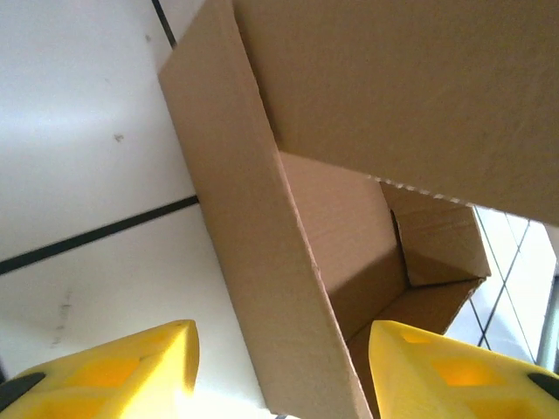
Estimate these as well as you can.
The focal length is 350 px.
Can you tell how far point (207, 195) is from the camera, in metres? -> around 0.139 metres
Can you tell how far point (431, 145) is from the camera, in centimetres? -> around 7.6 centimetres
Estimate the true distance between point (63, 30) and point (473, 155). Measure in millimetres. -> around 141 millimetres
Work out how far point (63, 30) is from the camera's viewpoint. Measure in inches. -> around 4.9 inches
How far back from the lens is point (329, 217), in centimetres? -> around 20.2 centimetres
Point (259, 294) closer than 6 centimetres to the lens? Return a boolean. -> false
